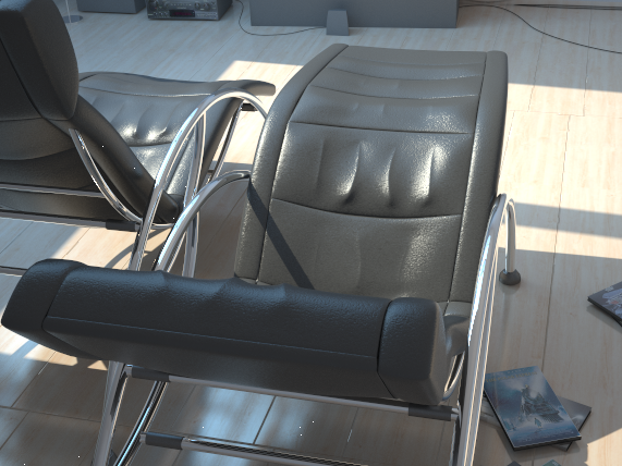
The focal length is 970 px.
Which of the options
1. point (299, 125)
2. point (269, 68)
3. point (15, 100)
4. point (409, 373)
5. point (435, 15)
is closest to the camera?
point (409, 373)

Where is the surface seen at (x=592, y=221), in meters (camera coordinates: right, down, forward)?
(1.05, -0.04, 3.60)

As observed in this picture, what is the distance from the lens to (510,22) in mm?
5584

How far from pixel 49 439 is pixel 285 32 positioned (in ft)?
11.3

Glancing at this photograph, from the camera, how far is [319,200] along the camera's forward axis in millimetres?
2768

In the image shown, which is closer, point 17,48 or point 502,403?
point 17,48

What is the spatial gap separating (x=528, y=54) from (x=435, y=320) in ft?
12.7

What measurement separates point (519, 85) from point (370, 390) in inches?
134

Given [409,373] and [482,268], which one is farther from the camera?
[482,268]

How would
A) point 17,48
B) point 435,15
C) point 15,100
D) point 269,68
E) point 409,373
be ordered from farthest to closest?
point 435,15 → point 269,68 → point 15,100 → point 17,48 → point 409,373

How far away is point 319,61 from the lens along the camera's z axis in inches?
126

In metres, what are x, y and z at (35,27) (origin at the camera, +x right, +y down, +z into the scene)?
(-0.60, -0.45, 2.11)

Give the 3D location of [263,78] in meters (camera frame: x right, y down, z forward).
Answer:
(-0.25, -0.80, 5.01)

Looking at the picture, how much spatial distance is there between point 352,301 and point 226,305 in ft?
0.68

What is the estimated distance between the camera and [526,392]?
2745 mm

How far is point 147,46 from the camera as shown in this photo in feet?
18.2

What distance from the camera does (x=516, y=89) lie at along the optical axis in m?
4.72

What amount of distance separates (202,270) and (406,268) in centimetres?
103

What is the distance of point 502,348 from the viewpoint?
297 centimetres

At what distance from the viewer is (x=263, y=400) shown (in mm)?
2822

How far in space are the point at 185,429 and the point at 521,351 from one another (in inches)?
41.0

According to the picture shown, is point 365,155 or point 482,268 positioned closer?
point 482,268

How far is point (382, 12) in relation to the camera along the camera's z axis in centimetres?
557
